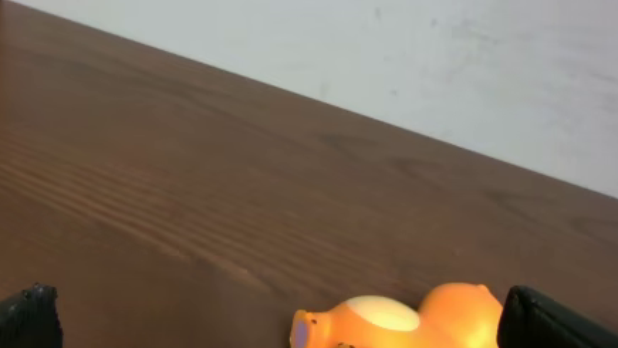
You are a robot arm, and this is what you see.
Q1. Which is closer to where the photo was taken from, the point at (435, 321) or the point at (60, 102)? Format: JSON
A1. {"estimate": "point at (435, 321)"}

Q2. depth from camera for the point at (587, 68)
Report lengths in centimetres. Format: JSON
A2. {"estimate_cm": 54.1}

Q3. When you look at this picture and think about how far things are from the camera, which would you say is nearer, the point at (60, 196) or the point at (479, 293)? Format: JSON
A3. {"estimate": "point at (479, 293)"}

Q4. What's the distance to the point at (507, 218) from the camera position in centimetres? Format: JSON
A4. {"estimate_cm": 49.9}

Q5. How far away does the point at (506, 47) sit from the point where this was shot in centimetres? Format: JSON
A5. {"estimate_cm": 54.5}

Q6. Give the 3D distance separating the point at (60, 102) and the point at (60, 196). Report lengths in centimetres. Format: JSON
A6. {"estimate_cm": 15.8}

